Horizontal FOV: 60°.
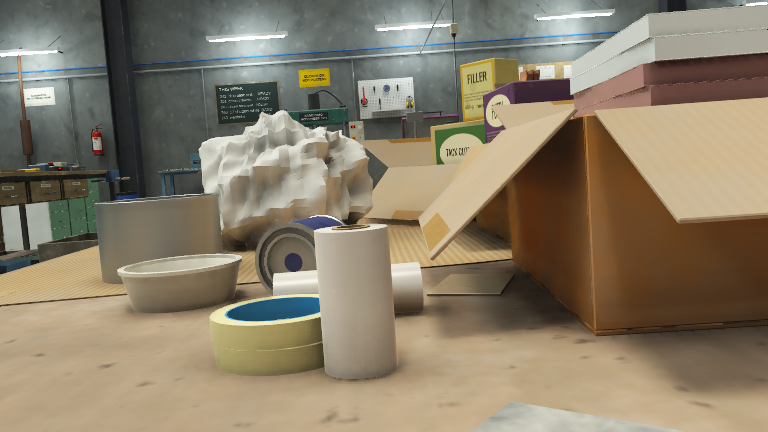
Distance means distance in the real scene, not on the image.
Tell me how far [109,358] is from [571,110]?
14.67 inches

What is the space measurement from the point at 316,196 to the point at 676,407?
78.2 centimetres

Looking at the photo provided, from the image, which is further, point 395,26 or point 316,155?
point 395,26

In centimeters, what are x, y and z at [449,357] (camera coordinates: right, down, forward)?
(4.2, 9.1, 42.5)

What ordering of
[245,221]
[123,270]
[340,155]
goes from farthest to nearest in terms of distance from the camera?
[340,155]
[245,221]
[123,270]

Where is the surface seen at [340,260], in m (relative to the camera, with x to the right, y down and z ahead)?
(-0.026, 0.026, 0.388)

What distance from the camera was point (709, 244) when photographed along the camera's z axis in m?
0.441

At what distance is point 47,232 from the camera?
23.258 ft

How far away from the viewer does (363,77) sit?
35.349 ft

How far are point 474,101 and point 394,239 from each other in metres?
0.481

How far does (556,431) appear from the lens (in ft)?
0.895

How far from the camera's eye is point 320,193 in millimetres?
1051

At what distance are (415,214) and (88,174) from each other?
15.390 ft

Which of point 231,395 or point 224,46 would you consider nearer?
point 231,395

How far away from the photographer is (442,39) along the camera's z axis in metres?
10.761

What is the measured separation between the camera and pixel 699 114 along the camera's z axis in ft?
1.353

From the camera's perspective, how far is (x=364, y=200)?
45.17 inches

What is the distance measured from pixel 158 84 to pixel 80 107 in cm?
131.6

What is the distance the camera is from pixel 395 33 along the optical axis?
10.734m

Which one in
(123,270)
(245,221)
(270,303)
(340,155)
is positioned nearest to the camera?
(270,303)

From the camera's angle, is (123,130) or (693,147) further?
(123,130)

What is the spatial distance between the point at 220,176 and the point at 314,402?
0.762m

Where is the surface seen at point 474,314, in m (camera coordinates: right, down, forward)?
(0.074, 0.080, 0.537)
